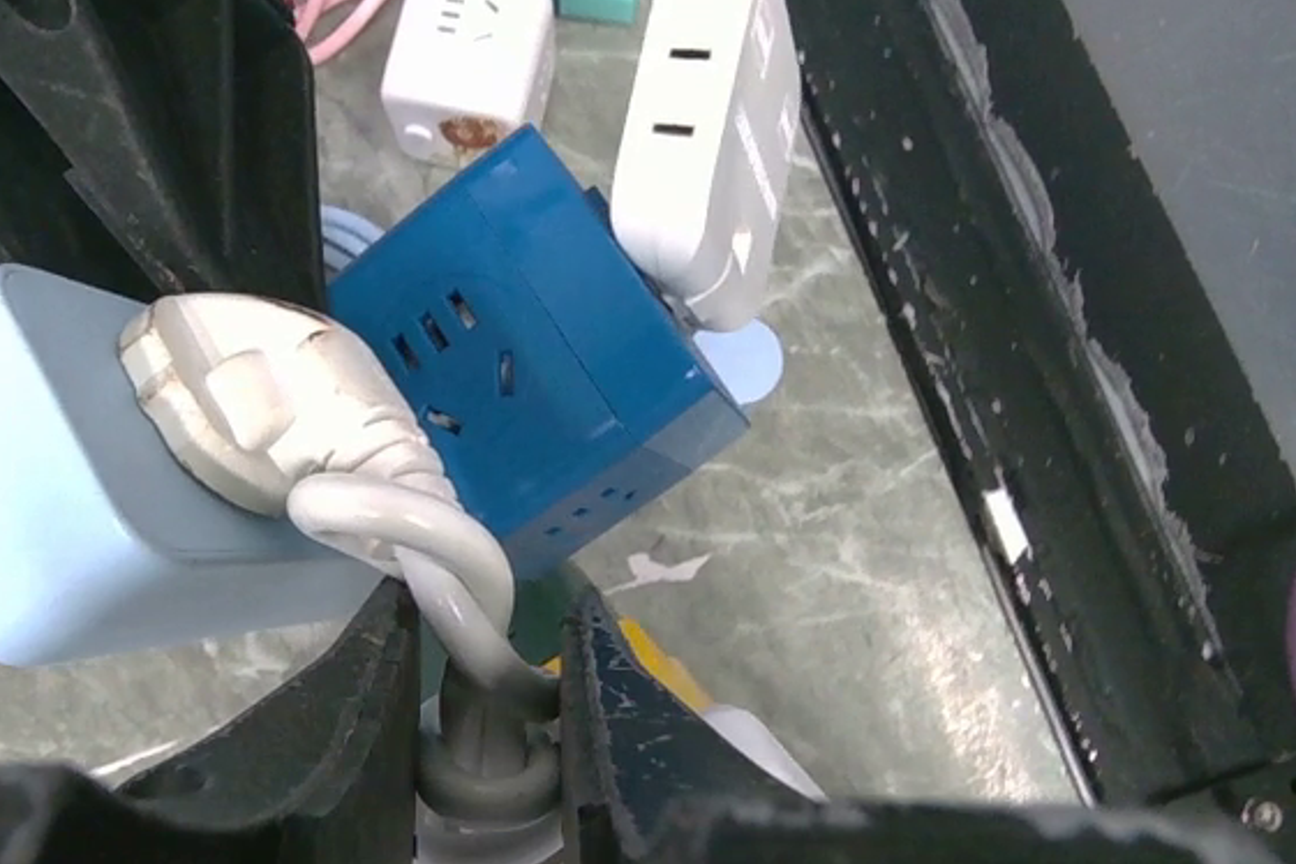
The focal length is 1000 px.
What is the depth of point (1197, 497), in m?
0.393
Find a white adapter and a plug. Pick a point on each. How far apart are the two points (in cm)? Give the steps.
White adapter: at (714, 98), depth ≈ 15.9 cm
Plug: at (557, 382), depth ≈ 16.6 cm
Difference in the image plane ≈ 5.1 cm
Depth difference = 16.6 - 15.9 = 0.7 cm
Total distance = sqrt(difference in the image plane^2 + depth difference^2) = sqrt(5.1^2 + 0.7^2) = 5.1 cm
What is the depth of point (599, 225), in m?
0.165
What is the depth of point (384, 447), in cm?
12.6
